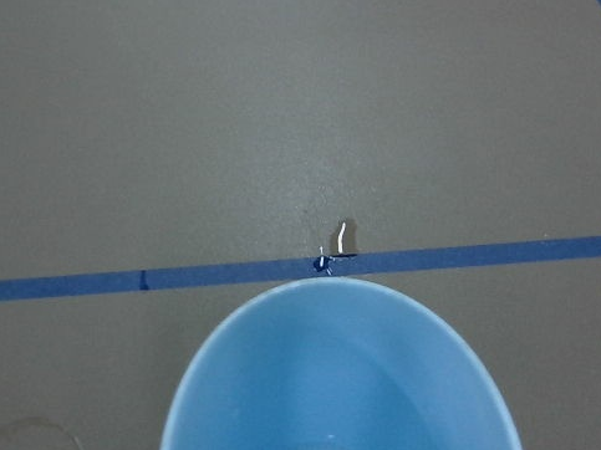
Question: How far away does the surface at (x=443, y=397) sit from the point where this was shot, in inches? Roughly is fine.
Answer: 6

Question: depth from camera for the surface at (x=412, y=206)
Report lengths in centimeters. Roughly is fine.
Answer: 26

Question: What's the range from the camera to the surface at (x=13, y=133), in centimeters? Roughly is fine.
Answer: 30

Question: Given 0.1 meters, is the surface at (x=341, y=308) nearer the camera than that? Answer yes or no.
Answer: No.

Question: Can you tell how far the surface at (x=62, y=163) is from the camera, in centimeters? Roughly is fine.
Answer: 28

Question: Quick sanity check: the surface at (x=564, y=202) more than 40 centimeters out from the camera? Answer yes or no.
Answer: No.

